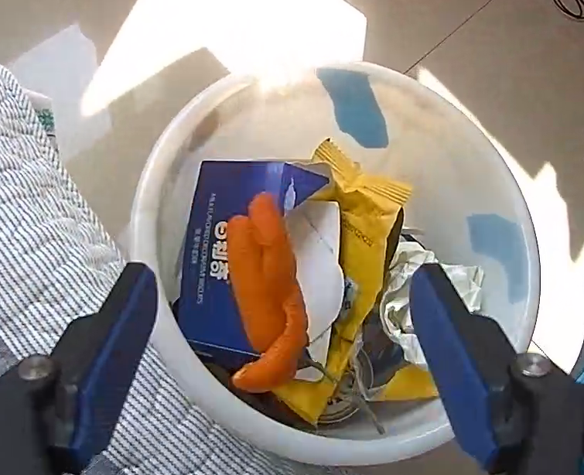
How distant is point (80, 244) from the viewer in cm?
23.4

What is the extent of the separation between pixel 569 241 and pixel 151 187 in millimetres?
608

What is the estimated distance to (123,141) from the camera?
1.835 feet

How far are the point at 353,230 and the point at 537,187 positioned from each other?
505 mm

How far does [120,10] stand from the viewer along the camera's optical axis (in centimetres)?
61.9

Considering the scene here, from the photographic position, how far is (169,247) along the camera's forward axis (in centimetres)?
20.6

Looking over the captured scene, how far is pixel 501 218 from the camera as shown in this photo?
0.25 m

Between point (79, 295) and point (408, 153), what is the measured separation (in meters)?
0.21

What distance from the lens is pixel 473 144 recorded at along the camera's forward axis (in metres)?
0.25

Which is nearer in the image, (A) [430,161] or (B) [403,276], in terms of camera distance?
(B) [403,276]

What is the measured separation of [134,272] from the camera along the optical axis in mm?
108

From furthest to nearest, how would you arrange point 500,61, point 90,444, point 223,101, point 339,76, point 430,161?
point 500,61, point 430,161, point 339,76, point 223,101, point 90,444

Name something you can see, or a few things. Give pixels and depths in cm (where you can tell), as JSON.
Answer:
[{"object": "white bin", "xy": [519, 261], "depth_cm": 23.6}, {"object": "orange peel", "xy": [275, 285]}, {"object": "yellow wrapper", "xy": [364, 223], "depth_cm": 23.4}, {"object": "blue box", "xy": [225, 238]}]

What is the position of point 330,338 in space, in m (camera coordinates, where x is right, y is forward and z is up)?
(0.018, 0.222, -0.048)

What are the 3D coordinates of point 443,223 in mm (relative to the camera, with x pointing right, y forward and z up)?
(101, 308, 7)

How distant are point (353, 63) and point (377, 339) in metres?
0.15

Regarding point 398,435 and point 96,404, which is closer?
point 96,404

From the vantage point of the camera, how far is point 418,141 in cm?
28.3
